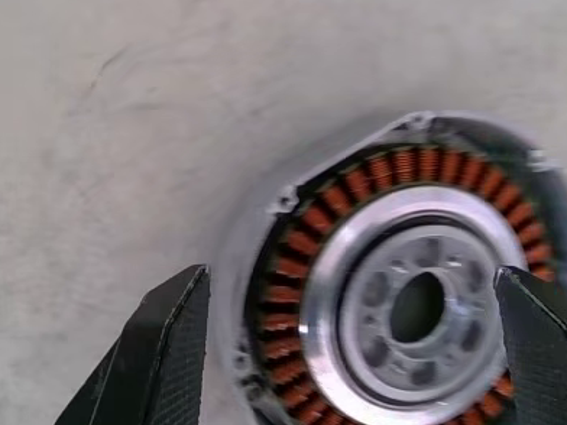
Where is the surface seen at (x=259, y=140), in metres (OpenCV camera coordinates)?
(-0.006, -0.018, 0.142)

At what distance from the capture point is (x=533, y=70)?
16.6 centimetres

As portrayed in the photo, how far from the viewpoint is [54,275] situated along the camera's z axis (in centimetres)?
12.9

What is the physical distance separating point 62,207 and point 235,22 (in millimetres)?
60

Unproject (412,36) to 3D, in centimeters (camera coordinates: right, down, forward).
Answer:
(3.5, -4.8, 15.4)

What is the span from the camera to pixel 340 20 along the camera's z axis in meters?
0.147

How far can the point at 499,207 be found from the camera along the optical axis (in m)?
0.136

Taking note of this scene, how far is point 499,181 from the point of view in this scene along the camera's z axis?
139 mm

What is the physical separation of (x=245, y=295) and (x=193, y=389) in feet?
0.138

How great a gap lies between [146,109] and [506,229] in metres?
0.090

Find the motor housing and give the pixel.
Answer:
[408, 305]

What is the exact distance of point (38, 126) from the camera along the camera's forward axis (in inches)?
4.94

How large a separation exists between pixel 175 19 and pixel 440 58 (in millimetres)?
73

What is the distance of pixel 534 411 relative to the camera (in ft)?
0.289

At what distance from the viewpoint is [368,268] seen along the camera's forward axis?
12.9 centimetres
